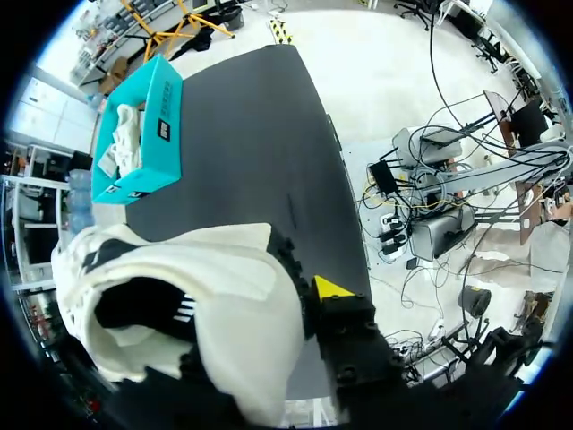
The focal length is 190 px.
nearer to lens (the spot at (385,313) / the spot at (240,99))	the spot at (240,99)
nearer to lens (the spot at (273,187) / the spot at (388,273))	the spot at (273,187)
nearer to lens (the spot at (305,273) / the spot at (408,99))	the spot at (305,273)
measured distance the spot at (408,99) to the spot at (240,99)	148 cm
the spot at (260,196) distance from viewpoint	43 cm
